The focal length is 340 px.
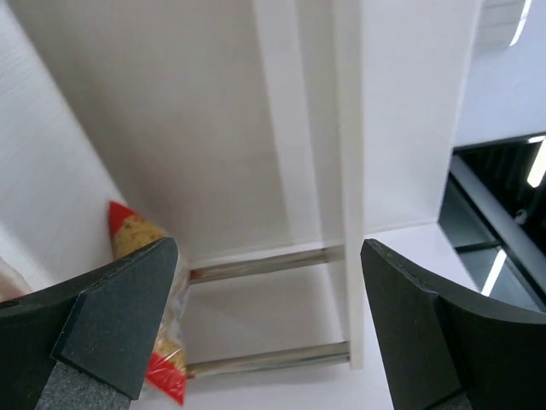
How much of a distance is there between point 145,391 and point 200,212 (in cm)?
26.9

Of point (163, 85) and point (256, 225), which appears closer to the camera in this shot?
point (163, 85)

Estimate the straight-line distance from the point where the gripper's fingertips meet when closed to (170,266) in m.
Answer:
0.042

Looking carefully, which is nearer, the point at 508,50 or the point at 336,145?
the point at 336,145

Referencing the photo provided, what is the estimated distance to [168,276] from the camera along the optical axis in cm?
13.9

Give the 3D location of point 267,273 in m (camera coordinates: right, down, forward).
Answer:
(-0.022, 0.120, 0.565)

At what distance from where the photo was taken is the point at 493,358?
56mm

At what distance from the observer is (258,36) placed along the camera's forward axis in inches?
15.19

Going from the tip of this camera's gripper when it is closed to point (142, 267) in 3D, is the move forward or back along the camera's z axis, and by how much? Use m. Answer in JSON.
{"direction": "back", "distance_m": 0.035}

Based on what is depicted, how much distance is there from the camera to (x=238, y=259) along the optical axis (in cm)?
61.9

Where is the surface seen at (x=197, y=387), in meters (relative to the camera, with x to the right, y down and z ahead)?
(-0.113, 0.252, 0.452)

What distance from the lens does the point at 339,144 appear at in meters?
0.209

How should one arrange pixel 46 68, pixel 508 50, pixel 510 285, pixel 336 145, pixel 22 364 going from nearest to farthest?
pixel 22 364, pixel 336 145, pixel 46 68, pixel 508 50, pixel 510 285

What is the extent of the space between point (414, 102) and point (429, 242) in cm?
24.6

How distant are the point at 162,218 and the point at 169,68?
24.8cm

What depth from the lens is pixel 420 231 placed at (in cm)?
58.7

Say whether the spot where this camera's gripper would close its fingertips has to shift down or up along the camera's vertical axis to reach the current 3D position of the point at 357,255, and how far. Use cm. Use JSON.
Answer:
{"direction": "down", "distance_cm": 2.4}

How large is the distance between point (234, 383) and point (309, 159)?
1.083ft

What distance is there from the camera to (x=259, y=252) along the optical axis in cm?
62.3

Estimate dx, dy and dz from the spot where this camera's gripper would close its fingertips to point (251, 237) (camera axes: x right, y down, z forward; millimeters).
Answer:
(-47, 42, 451)

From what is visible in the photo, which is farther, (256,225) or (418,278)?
(256,225)

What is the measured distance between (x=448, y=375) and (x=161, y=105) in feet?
1.438

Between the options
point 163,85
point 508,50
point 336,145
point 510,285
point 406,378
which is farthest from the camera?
point 510,285

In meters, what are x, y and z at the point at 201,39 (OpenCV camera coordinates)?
(-0.091, -0.188, 0.384)

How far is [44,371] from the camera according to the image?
6.8 centimetres

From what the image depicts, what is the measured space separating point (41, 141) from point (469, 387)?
0.385m

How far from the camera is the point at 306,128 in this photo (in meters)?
0.467
